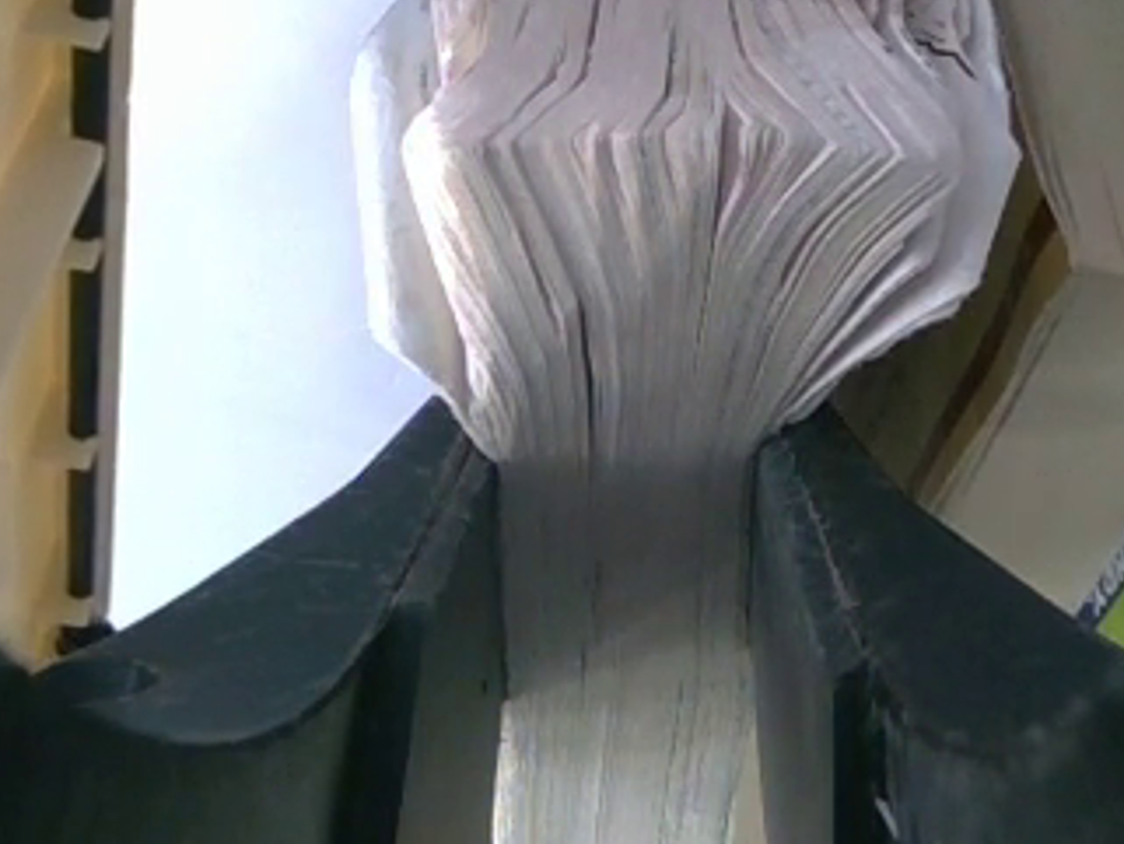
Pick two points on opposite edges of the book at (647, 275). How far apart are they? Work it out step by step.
True size ~ 4.6 cm
Edges: (362, 190), (885, 347)
Apparent size = sqrt((885 - 362)**2 + (347 - 190)**2) = 546 px
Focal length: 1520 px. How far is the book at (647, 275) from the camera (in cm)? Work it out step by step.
Depth = focal length * true size / apparent size = 1520 * 4.6 / 546 = 12.8 cm
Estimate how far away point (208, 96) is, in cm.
53.7
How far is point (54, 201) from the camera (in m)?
0.350
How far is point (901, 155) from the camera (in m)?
0.119
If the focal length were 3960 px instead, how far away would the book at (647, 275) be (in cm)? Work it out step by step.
Depth = focal length * true size / apparent size = 3960 * 4.6 / 546 = 33.4 cm
